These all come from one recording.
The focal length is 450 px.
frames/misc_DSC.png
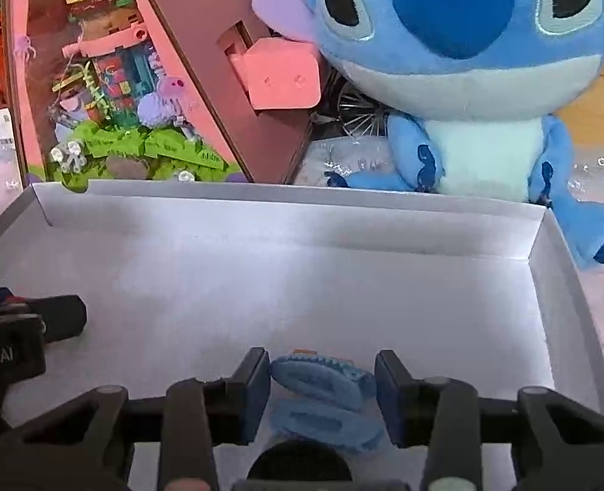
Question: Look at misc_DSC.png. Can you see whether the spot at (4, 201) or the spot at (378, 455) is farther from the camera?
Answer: spot at (4, 201)

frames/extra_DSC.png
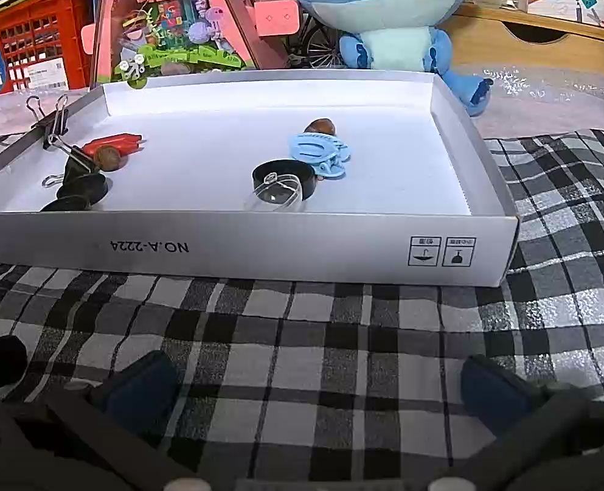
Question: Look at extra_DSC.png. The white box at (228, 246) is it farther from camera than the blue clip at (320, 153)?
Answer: No.

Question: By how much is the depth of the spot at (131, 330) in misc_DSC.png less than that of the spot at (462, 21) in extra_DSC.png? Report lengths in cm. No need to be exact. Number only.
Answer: 21

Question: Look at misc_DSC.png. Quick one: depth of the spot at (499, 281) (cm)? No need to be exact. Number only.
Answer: 19

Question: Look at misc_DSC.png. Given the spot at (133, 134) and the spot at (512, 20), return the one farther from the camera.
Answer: spot at (133, 134)

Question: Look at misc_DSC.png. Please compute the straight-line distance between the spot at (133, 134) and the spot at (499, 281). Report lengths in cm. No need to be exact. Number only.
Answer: 21

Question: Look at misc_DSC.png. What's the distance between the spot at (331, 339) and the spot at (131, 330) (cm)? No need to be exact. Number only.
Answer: 9

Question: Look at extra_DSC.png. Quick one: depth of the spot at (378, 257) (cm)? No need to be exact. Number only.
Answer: 17

